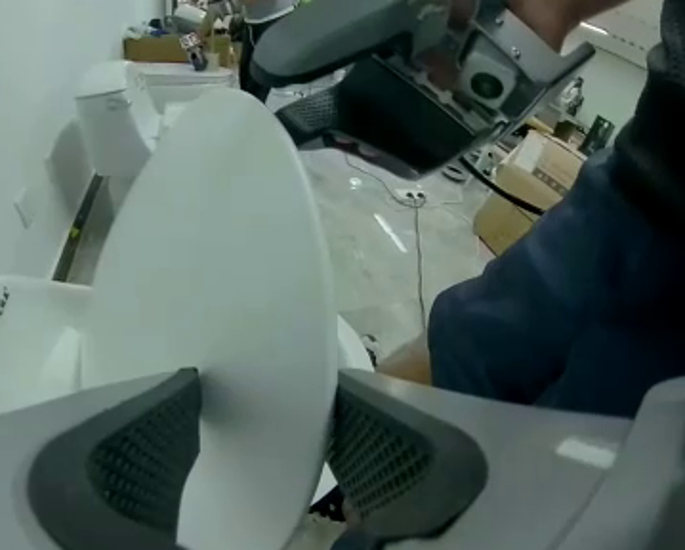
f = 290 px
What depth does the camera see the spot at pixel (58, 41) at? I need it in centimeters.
49.4

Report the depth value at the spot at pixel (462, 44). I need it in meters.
0.127

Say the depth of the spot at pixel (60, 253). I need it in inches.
27.8

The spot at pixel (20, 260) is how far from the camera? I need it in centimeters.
47.1

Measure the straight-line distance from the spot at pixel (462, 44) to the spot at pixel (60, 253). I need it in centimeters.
120.6

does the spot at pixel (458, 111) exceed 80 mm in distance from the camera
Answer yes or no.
yes

